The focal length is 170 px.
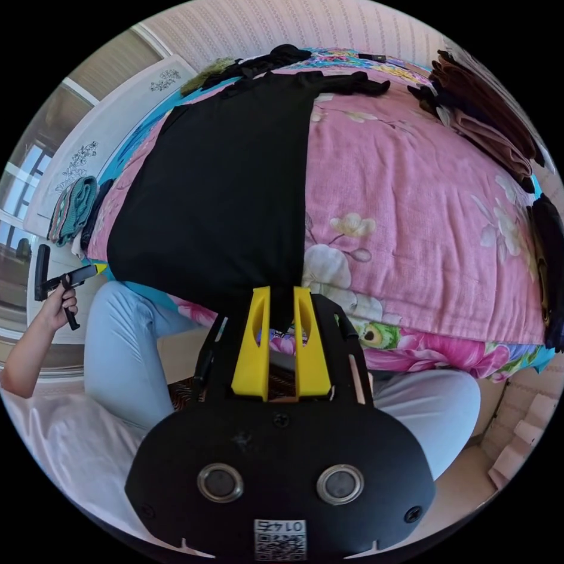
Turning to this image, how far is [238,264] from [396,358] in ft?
0.734

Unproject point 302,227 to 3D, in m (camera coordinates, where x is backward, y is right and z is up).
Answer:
(-0.156, 0.019, 0.053)

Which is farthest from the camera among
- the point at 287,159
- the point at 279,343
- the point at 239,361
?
the point at 279,343

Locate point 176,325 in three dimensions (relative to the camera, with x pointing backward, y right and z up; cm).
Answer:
(-44.6, -32.5, -13.2)

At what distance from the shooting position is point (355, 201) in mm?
146

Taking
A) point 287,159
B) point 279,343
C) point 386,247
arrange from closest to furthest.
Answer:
point 386,247 < point 287,159 < point 279,343

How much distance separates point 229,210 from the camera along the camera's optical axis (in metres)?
0.171

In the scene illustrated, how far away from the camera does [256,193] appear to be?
0.169 metres

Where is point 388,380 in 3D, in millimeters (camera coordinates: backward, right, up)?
(-187, 153, -140)

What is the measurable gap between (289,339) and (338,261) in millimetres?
120

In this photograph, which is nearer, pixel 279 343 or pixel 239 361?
pixel 239 361

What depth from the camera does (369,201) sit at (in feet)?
0.466

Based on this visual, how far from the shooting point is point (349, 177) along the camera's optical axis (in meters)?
0.152

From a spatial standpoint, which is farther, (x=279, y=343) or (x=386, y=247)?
(x=279, y=343)

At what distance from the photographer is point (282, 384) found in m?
0.496

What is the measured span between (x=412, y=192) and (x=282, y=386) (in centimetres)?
57.8

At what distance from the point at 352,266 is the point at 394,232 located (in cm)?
5.3

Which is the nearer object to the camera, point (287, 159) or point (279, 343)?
point (287, 159)

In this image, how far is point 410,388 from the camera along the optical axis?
0.152 m

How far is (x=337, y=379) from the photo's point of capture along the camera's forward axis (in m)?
0.059

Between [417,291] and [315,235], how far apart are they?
110mm

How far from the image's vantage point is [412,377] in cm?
16.3

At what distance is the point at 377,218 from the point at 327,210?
0.050 meters
